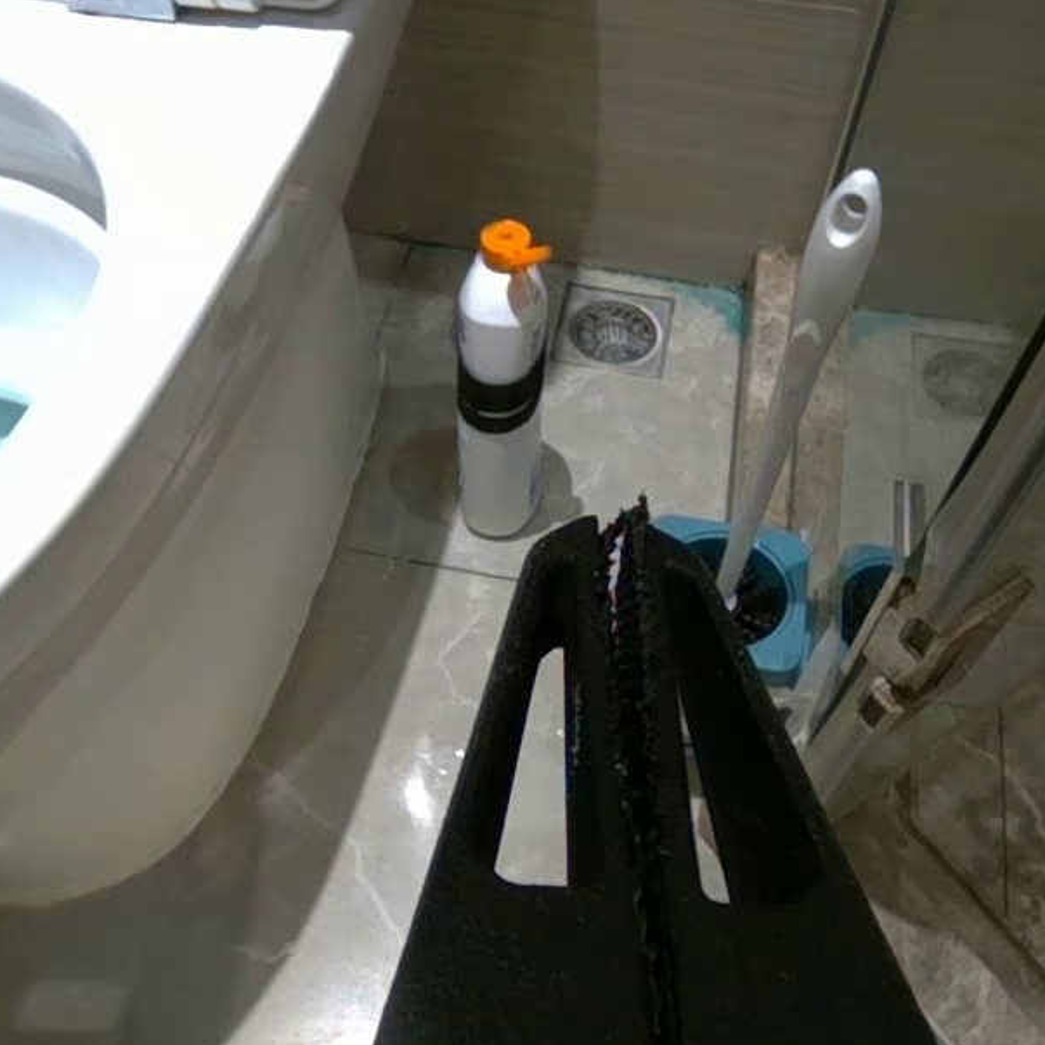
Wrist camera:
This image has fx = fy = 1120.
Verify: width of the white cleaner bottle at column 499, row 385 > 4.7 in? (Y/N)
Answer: N
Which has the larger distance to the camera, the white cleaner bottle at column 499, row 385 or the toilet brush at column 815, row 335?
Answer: white cleaner bottle
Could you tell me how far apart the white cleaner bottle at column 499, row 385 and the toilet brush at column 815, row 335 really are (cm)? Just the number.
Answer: 27
